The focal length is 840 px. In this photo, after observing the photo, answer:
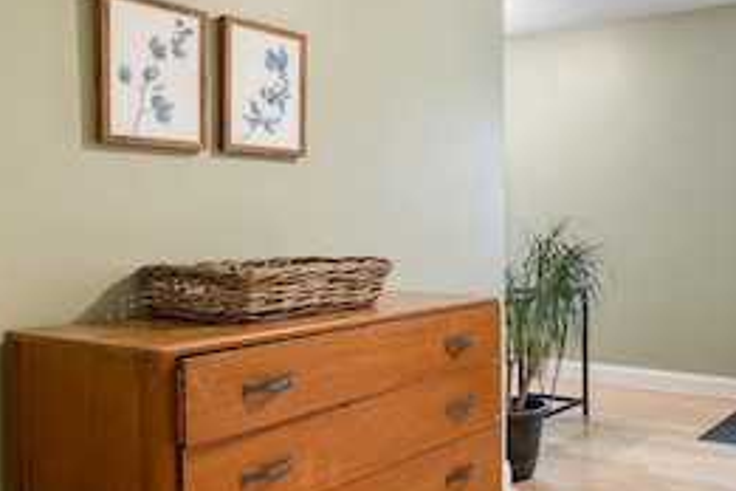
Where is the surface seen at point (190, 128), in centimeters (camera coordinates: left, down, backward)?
(43, -30, -222)

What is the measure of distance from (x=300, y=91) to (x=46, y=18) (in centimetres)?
73

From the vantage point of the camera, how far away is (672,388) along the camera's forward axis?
5.06 m

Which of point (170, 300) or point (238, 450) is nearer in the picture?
point (238, 450)

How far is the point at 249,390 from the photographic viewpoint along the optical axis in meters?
1.67

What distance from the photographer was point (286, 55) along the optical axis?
8.05 ft

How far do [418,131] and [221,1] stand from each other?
89 centimetres

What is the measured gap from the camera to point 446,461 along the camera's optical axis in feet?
7.16

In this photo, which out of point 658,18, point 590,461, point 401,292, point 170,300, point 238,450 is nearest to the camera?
point 238,450

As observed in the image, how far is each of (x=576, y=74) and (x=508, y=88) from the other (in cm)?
53

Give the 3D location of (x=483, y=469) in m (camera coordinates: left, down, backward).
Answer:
(-0.33, 0.62, -2.32)

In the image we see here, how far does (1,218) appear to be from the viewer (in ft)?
6.23

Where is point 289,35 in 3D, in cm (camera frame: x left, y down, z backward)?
(21, -60, -246)

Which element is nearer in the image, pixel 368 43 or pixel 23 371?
pixel 23 371

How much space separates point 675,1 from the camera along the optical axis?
4748mm

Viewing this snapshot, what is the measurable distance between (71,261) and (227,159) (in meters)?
0.50

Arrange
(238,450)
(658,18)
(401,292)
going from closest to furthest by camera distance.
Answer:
(238,450)
(401,292)
(658,18)

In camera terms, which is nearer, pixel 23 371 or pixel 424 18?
pixel 23 371

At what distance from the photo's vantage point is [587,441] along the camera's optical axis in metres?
4.09

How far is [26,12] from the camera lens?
6.32 feet

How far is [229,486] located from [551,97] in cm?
451

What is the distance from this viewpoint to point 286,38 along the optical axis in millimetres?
2453

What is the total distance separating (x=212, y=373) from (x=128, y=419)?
6.4 inches
